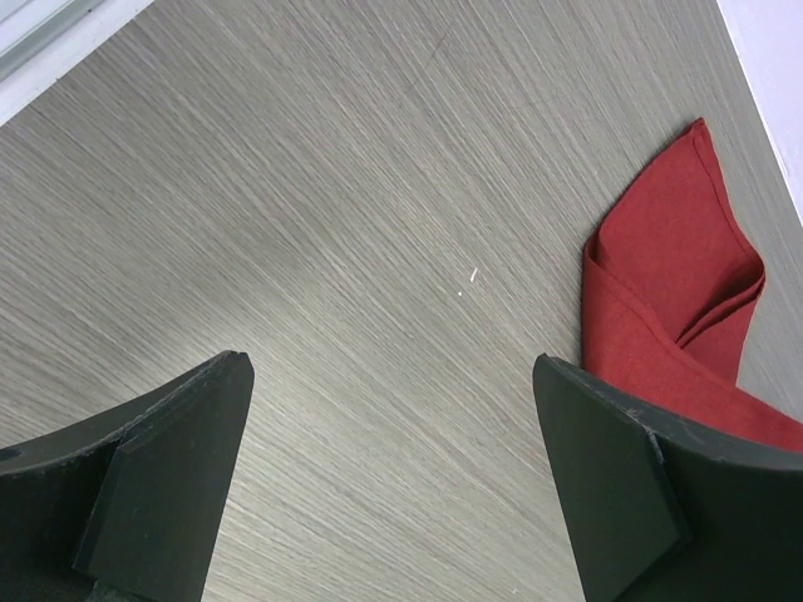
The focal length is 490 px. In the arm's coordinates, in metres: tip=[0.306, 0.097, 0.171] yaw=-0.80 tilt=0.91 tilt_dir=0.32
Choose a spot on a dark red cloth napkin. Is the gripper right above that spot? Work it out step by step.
Dark red cloth napkin: at (673, 272)
Where the gripper would land: (263, 314)
Error right in the image ≈ 0.382 m
Error up in the image ≈ 0.019 m
Image right, in the arm's axes = (cos(yaw), sin(yaw)) = (cos(-0.80), sin(-0.80)) = (0.697, -0.717)
Image up, in the arm's axes = (-sin(yaw), cos(yaw)) = (0.717, 0.697)
Move = error right × image right + error up × image up = 0.382 × (0.697, -0.717) + 0.019 × (0.717, 0.697) = (0.280, -0.261) m
Target = tip + move = (0.306, 0.097) + (0.280, -0.261) = (0.586, -0.164) m
Distance to move = √(0.280² + (-0.261)²) = 0.383 m
Lined up (within 0.02 m)? 0.383 ≥ 0.02, so no
